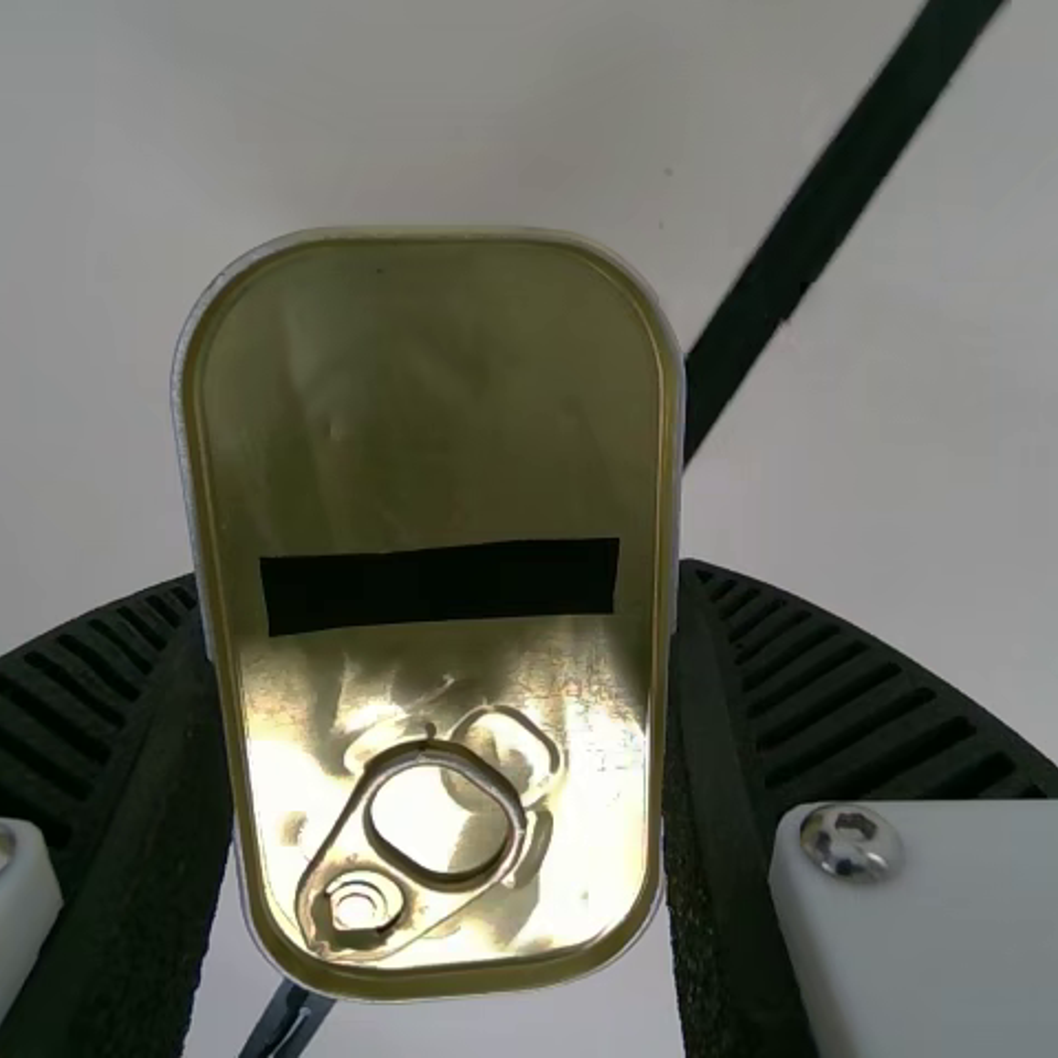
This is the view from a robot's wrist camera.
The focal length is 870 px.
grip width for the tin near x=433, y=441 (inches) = 2.2
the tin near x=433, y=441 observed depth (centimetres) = 9.8
